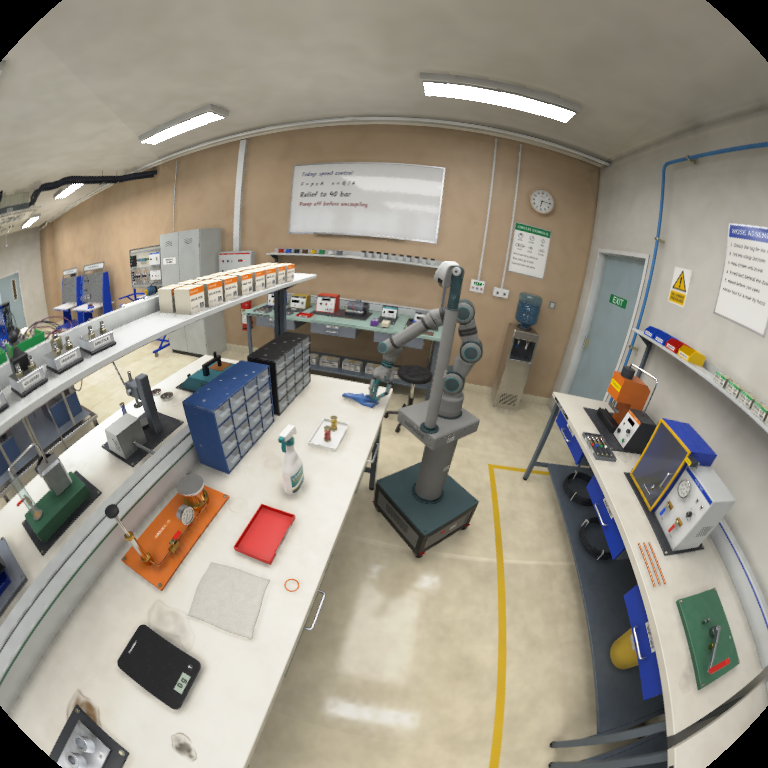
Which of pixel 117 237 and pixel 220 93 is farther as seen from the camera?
pixel 117 237

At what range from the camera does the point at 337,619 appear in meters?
1.251

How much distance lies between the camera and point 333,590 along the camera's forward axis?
1.411 meters

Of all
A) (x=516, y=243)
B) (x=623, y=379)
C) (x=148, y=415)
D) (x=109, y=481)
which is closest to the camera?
(x=109, y=481)

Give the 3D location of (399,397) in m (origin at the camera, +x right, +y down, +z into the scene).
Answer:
(0.177, 0.154, 3.449)

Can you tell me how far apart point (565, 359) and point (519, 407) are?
2.765 ft

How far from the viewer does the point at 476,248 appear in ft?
9.808

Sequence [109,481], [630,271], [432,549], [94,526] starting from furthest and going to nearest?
[630,271]
[432,549]
[109,481]
[94,526]

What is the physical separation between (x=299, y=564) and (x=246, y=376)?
0.750 m

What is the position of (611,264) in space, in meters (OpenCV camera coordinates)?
(2.363, -1.241, 2.342)

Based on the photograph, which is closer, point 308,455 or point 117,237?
point 308,455

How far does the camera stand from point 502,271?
3038 millimetres

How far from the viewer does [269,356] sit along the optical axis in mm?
1339

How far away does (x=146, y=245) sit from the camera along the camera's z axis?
367.5 centimetres

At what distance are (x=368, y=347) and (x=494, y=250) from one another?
1.919 m

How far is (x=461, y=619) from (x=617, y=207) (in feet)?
12.039

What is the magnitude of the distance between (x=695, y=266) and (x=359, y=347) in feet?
11.745

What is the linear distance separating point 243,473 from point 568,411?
6.319 feet

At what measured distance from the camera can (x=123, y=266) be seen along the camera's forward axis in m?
3.940

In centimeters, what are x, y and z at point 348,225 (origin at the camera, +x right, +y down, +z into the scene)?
(-40.8, -182.0, 312.8)

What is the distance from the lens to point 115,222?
355.5 cm

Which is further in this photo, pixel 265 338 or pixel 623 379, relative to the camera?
pixel 265 338

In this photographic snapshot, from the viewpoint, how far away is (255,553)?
768 mm
